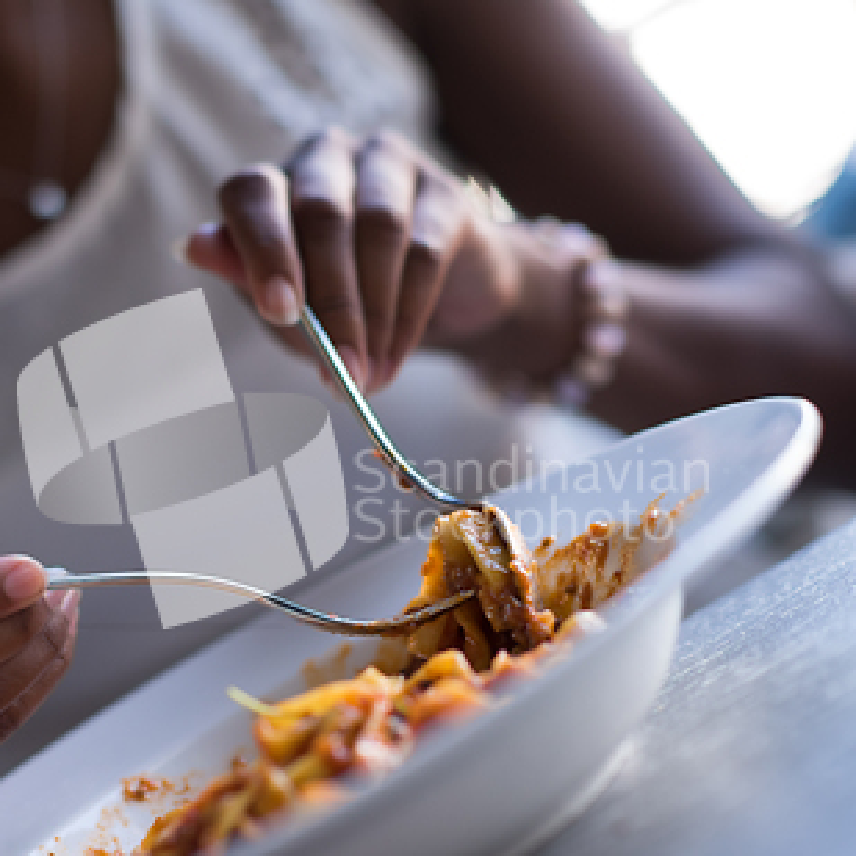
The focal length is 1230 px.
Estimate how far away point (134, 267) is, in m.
0.51
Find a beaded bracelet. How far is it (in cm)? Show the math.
Position in the image: (591, 317)
Opposite edges: (572, 405), (591, 234)
Size in pixels = √((591 - 572)² + (405 - 234)²) = 172 px
Physical size ≈ 6.5 cm
Depth = focal length × physical size / size in pixels = 1230 × 6.5 / 172 = 46.5 cm
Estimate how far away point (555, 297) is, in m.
0.45
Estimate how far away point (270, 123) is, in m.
0.55
